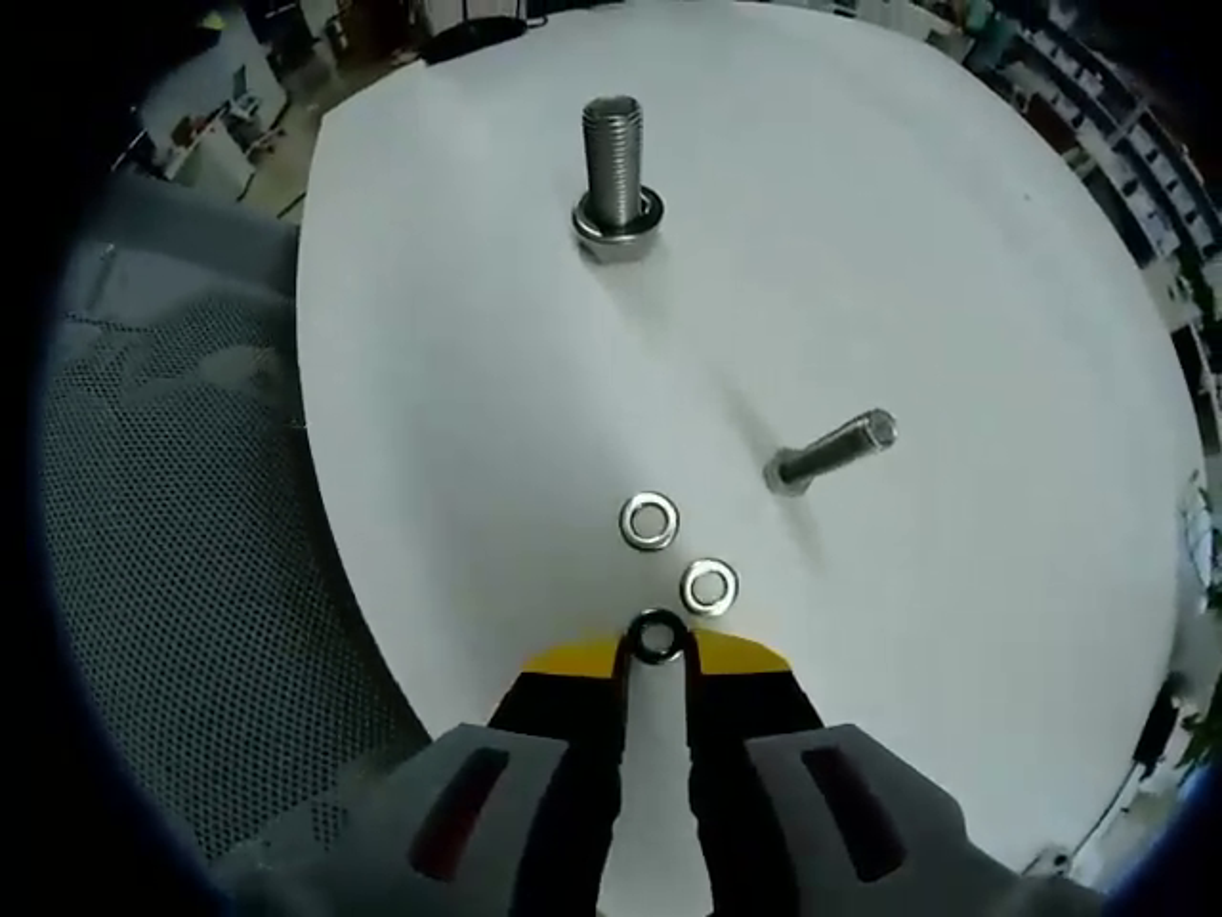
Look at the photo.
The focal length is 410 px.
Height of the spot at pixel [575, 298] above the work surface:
0.0 centimetres
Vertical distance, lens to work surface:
13.3 centimetres
